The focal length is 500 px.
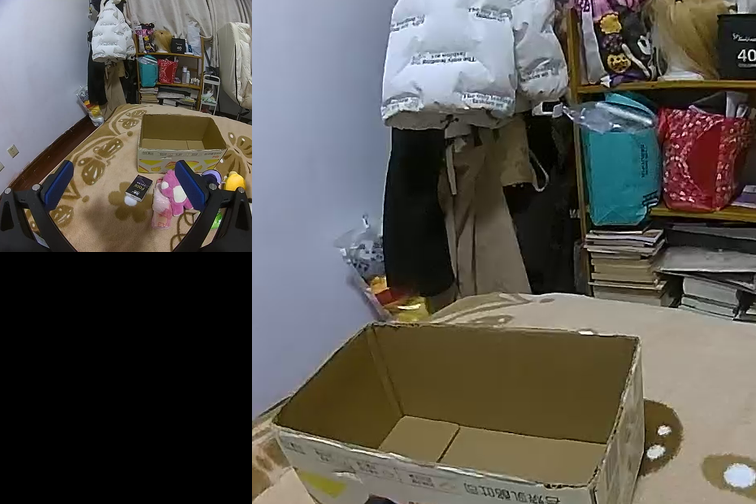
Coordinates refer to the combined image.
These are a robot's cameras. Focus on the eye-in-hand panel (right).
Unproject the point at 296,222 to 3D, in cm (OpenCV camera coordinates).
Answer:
(-58.4, -10.5, 133.2)

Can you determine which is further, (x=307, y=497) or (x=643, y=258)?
(x=643, y=258)

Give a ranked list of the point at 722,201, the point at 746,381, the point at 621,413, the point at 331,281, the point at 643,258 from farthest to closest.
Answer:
the point at 331,281
the point at 643,258
the point at 722,201
the point at 746,381
the point at 621,413

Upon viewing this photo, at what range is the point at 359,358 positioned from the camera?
0.428m

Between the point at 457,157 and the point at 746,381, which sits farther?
the point at 457,157

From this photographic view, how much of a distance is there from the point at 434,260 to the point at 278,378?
56.7 centimetres

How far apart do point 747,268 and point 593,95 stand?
0.594 m

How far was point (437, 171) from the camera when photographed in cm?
129.4

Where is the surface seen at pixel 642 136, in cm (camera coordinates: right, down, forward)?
(31.9, -28.5, 115.9)

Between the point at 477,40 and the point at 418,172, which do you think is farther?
the point at 418,172

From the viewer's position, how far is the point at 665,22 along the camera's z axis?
3.720 feet

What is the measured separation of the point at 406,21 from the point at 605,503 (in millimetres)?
1100

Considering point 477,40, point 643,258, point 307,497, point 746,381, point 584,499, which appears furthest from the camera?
point 643,258

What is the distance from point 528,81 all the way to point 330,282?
78.3 cm

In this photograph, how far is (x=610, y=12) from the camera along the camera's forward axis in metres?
1.119

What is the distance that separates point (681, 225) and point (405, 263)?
73.5 cm

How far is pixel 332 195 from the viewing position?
141.0 cm

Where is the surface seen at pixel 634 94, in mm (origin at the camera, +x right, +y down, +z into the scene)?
(309, -407, 1198)

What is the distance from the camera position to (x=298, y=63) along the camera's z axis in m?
1.280

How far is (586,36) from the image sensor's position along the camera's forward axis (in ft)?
3.867

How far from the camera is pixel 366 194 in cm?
149.2

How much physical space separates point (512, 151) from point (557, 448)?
1.059m

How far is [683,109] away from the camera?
3.767ft
